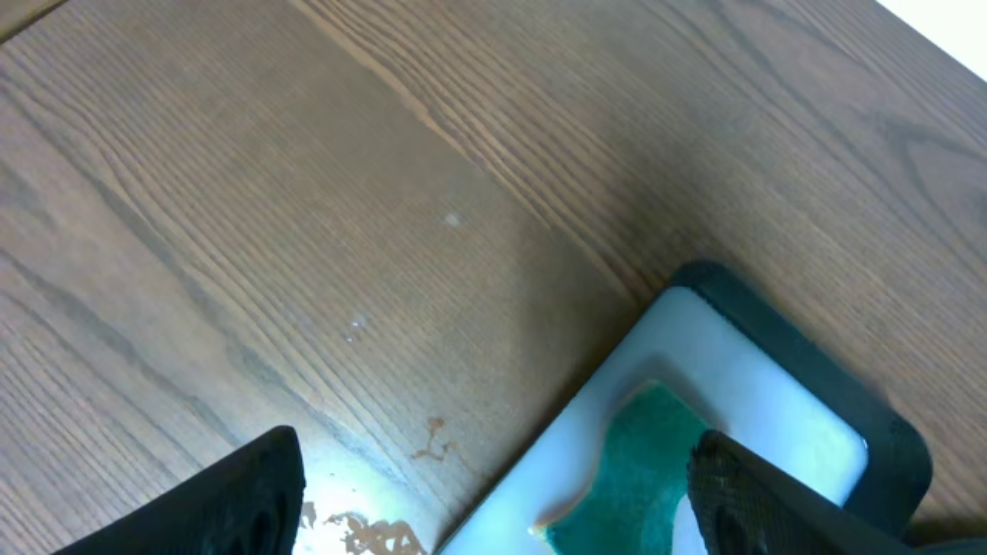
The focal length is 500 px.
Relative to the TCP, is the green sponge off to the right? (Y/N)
Y
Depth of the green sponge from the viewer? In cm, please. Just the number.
27.5
